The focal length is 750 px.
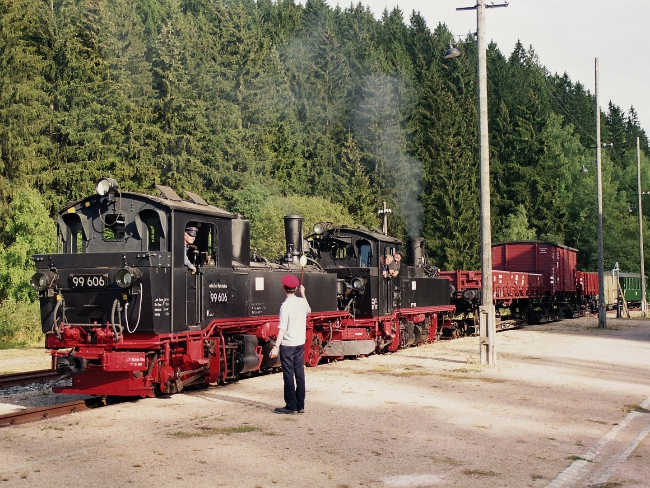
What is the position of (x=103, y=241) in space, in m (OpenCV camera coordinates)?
(-3.26, -0.04, 10.87)

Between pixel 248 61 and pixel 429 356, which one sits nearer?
pixel 429 356

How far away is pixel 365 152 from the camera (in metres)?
64.9

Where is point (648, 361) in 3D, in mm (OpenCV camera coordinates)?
(7403, 2682, 17214)

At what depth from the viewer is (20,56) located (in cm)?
3915

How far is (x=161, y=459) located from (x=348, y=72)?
66612 millimetres

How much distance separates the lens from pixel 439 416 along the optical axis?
9.82 metres

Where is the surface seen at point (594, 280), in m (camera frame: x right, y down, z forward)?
(16.98, 2.32, 47.29)

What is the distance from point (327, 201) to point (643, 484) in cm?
4553

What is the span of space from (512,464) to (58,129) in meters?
39.3

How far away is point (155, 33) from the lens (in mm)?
58151

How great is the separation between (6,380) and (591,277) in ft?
132

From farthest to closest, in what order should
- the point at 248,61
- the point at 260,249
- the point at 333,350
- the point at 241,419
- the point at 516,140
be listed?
the point at 516,140
the point at 248,61
the point at 260,249
the point at 333,350
the point at 241,419

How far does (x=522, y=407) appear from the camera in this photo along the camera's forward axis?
1059cm

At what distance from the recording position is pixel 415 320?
67.9 ft

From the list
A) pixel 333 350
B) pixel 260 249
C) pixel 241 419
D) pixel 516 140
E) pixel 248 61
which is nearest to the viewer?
pixel 241 419

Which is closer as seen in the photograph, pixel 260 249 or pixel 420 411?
pixel 420 411

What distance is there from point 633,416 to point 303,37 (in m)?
69.6

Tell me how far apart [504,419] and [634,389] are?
165 inches

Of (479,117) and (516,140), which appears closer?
(479,117)

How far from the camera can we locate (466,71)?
261 feet

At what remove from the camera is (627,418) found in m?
9.89

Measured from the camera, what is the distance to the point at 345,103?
6961 centimetres
